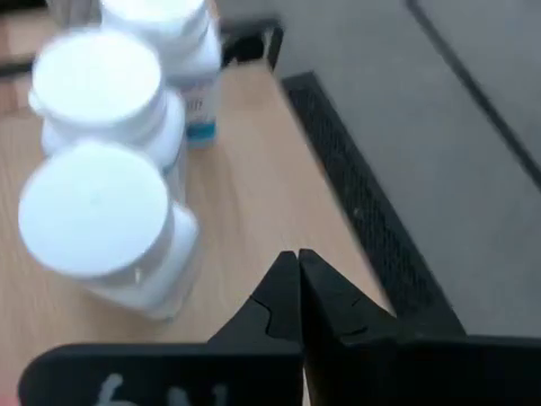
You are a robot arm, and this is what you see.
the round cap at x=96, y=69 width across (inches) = 1.5
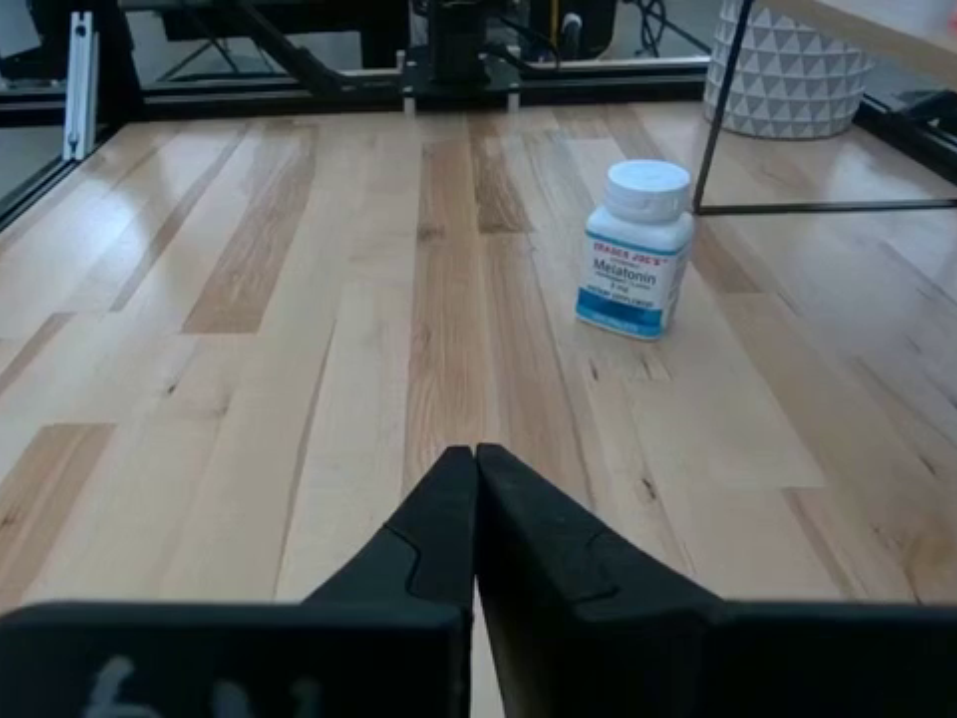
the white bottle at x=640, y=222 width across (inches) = 1.9
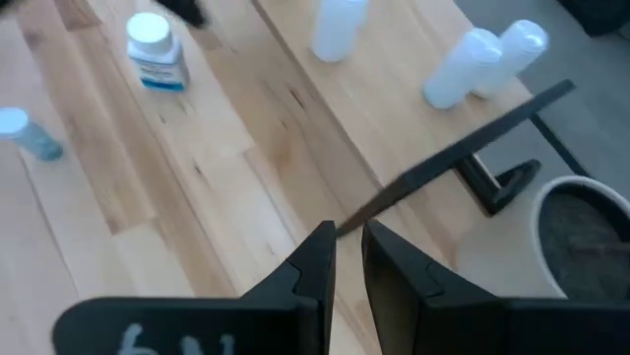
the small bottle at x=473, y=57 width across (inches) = 1.2
